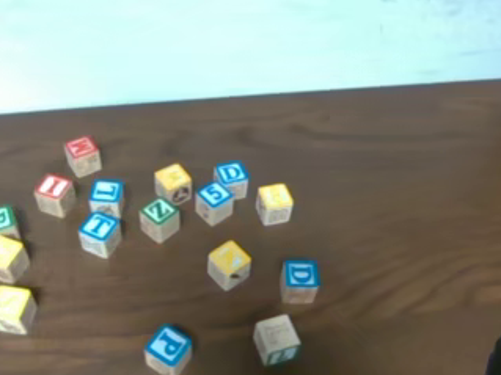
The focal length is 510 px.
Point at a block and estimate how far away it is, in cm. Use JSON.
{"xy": [168, 349], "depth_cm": 42.4}
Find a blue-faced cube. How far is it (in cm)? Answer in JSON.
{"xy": [101, 226], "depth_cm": 49.8}
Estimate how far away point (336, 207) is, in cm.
57.5
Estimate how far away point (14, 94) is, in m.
0.621
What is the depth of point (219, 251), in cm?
48.9
